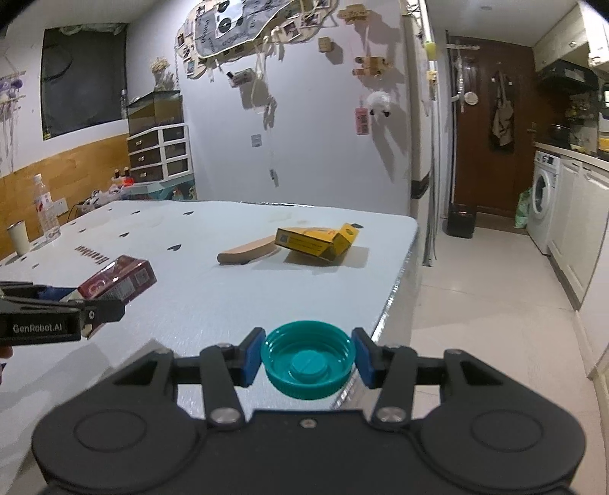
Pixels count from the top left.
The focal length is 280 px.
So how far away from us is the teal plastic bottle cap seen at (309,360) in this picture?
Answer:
Depth: 124 mm.
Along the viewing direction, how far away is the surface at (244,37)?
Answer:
Roughly 930 mm from the viewpoint.
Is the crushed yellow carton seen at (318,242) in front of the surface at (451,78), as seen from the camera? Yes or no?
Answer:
yes
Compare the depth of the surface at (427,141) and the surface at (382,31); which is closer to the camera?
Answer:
The nearer one is the surface at (382,31).
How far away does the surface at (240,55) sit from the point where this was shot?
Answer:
999 mm from the camera.
